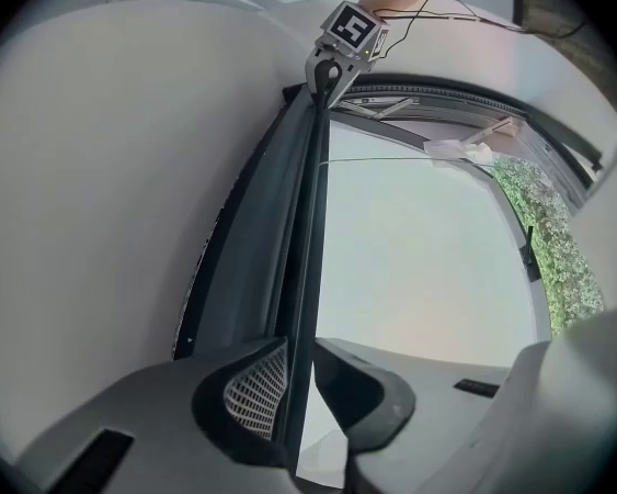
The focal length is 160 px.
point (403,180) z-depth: 38.0 cm
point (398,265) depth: 26.3 cm
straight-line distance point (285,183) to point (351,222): 17.5 cm
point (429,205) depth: 34.9 cm
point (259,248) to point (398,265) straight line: 23.9 cm
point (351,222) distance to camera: 29.5 cm
